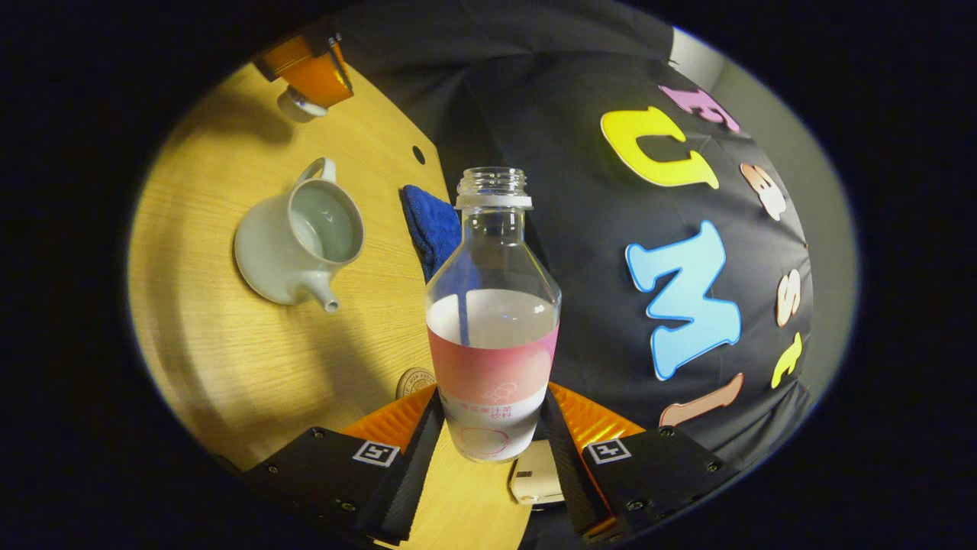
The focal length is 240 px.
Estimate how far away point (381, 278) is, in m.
0.26
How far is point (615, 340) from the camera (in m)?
0.47
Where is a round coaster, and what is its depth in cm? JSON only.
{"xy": [418, 376], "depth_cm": 24.5}
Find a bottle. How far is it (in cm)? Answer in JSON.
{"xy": [493, 291], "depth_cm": 8.9}
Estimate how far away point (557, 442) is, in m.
0.09
